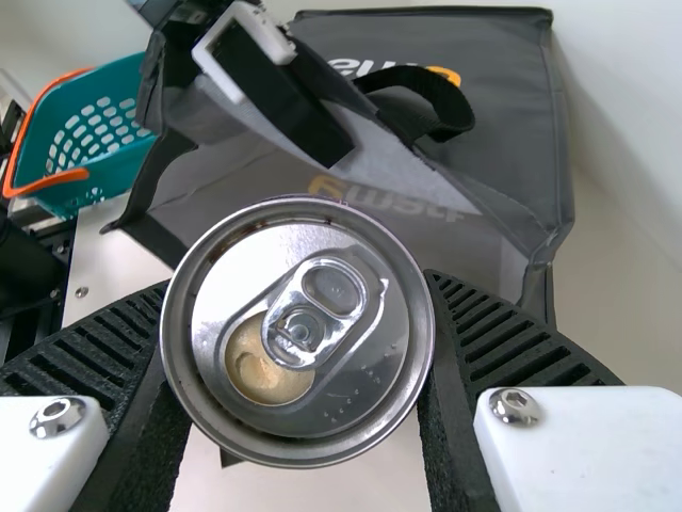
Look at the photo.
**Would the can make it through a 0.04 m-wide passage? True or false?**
false

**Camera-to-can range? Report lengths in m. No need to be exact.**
0.09 m

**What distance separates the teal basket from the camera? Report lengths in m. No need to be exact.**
0.69 m

